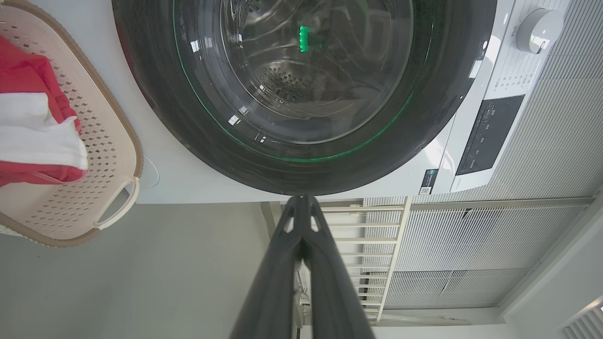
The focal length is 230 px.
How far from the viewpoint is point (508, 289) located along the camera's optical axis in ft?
7.079

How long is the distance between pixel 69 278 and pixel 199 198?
258mm

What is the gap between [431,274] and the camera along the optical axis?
2.149m

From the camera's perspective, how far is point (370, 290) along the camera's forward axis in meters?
2.001

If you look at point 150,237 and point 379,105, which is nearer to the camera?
point 379,105

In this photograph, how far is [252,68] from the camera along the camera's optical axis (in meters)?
0.375

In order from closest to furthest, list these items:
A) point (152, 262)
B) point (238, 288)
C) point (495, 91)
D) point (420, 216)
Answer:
point (495, 91) → point (152, 262) → point (238, 288) → point (420, 216)

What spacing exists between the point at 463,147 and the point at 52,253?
73.3 cm

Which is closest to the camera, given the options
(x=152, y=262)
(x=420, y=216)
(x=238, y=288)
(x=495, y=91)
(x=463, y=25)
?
(x=463, y=25)

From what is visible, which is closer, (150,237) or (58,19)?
(58,19)

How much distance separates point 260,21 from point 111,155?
1.126 ft

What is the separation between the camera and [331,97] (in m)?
0.380

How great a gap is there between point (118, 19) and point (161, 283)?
25.12 inches

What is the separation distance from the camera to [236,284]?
1.110 m

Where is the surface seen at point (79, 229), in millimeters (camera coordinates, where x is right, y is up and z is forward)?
(-312, -92, 308)

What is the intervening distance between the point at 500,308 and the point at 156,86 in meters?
3.229

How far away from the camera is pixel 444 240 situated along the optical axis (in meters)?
1.913

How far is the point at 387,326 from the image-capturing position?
86.44 inches

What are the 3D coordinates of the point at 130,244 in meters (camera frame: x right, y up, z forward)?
(-0.403, -0.190, 0.529)

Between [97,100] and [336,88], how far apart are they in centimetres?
38.3

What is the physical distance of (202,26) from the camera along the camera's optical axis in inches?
12.54

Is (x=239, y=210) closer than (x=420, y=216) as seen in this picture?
Yes

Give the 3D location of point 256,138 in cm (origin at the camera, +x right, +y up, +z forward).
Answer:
(-7.5, 4.2, 39.0)
